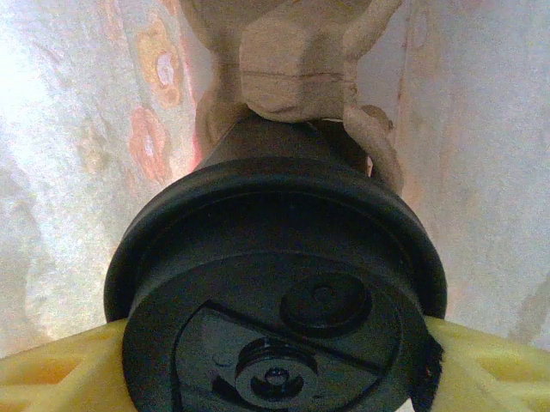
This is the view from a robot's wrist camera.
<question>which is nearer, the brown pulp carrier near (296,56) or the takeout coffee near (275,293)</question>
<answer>the takeout coffee</answer>
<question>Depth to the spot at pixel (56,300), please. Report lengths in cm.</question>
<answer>27cm</answer>
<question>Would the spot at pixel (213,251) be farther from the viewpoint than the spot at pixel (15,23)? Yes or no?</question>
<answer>no</answer>
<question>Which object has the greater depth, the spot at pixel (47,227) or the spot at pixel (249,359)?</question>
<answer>the spot at pixel (47,227)</answer>
